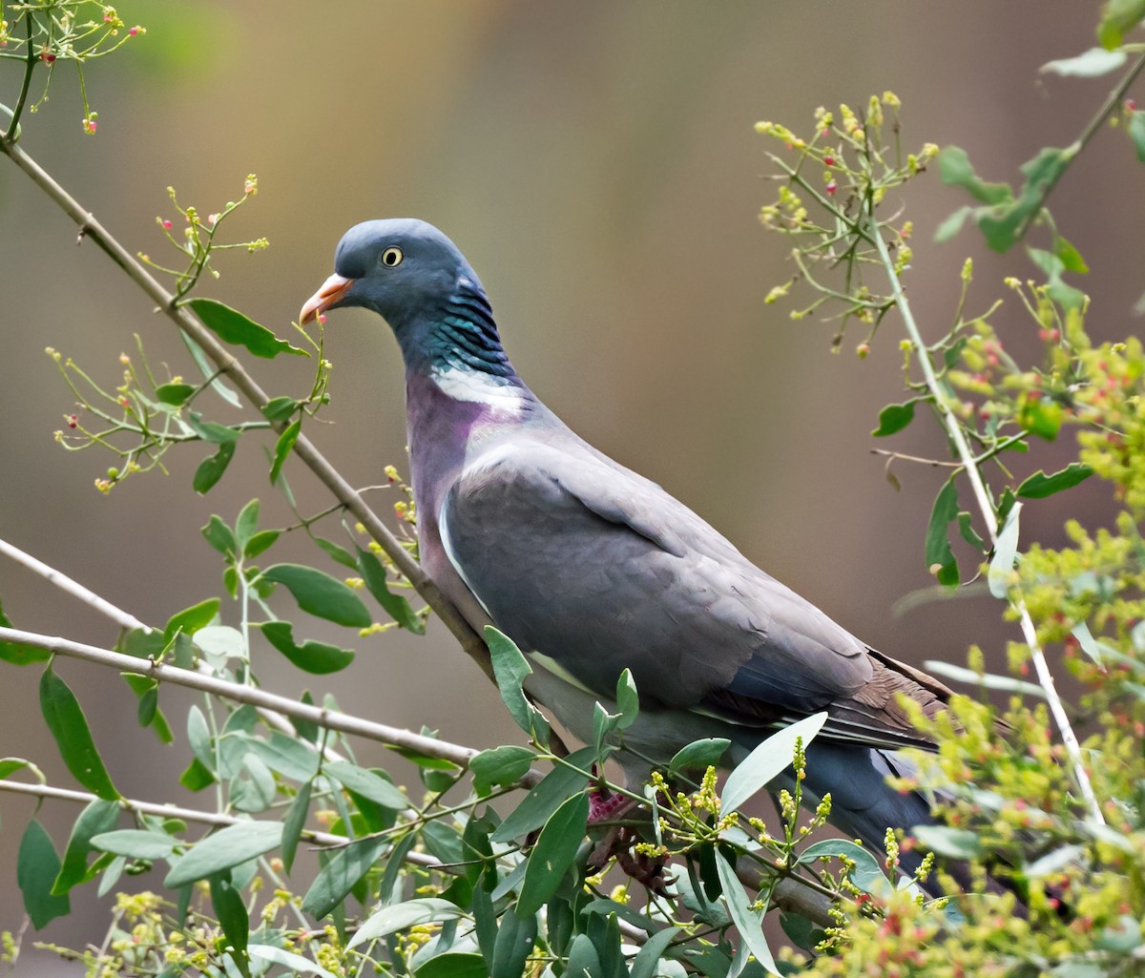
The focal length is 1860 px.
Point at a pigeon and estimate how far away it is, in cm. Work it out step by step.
Pixel: (612, 558)
Edges: (322, 287), (905, 856)
Size in the image = √((905 − 322)² + (856 − 287)²) = 815 px
True size ≈ 35.4 cm
Distance from the camera = focal length × true size ÷ size in the image = 1860 × 35.4 ÷ 815 = 80.8 cm
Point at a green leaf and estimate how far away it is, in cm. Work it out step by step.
Pixel: (73, 736)
Edges: (44, 671), (107, 800)
Size in the image = √((107 − 44)² + (800 − 671)²) = 144 px
True size ≈ 5.3 cm
Distance from the camera = focal length × true size ÷ size in the image = 1860 × 5.3 ÷ 144 = 68.5 cm
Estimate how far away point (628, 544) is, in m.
0.810
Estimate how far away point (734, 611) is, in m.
0.792
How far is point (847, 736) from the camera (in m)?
0.762
